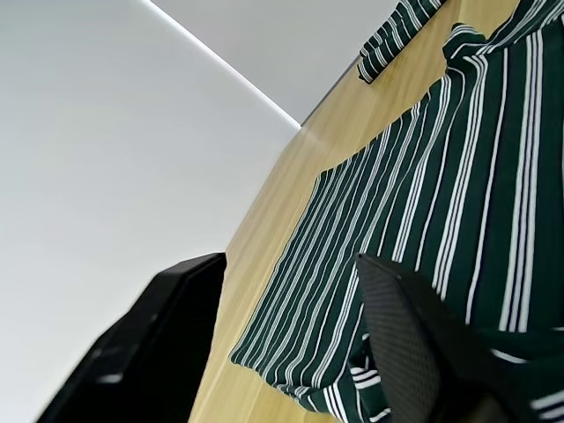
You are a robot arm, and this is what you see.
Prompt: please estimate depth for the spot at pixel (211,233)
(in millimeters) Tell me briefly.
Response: Roughly 728 millimeters.

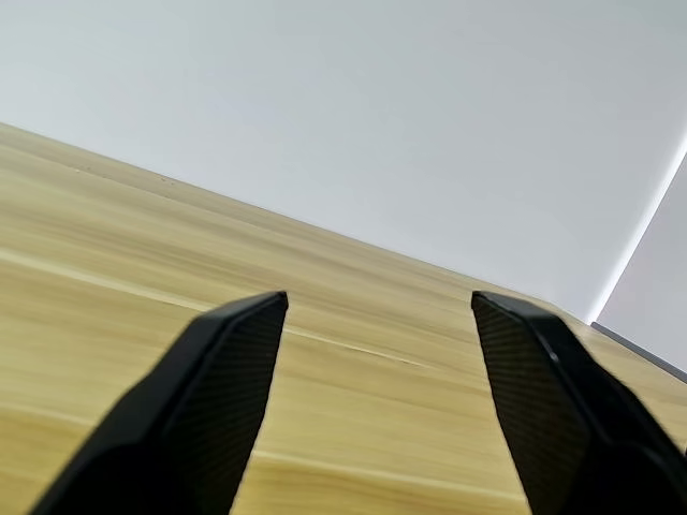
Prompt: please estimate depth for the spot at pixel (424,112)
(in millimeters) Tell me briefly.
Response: Roughly 544 millimeters.

